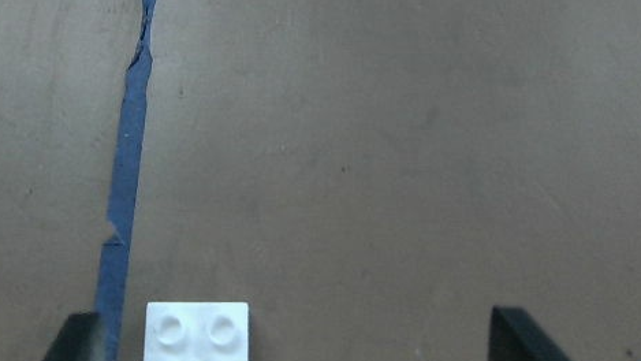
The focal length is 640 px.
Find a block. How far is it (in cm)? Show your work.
Position in the image: (196, 350)
Endpoints: (144, 359), (248, 359)
Apparent size = 248 - 144 = 104 px
Real size: about 3.2 cm
Depth = focal length * real size / apparent size = 640 * 3.2 / 104 = 19.7 cm
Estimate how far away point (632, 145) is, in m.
0.236
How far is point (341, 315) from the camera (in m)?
0.216
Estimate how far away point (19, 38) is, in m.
0.264
